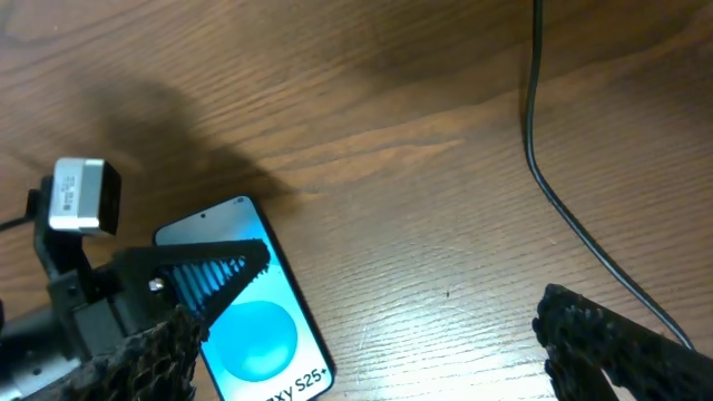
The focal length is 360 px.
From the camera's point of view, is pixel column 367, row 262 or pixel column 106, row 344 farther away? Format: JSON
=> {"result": "pixel column 367, row 262"}
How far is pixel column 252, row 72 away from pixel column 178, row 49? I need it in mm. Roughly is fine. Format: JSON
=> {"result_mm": 71}
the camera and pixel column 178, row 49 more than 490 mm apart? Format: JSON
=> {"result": false}
